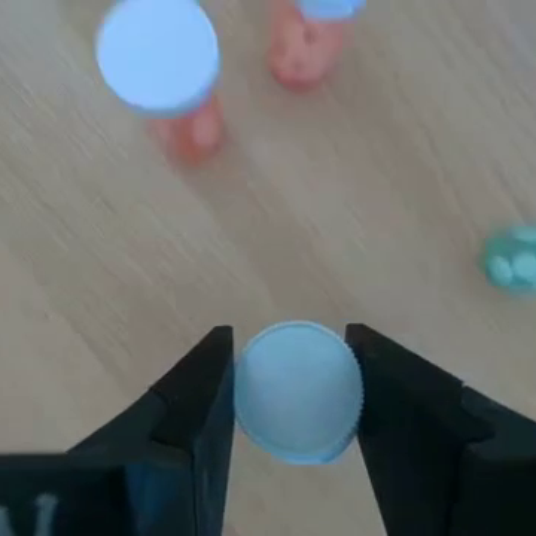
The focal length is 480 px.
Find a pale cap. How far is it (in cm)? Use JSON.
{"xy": [295, 390], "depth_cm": 8.9}
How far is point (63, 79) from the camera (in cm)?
16.2
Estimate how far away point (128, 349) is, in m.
0.166
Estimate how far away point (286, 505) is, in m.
0.163
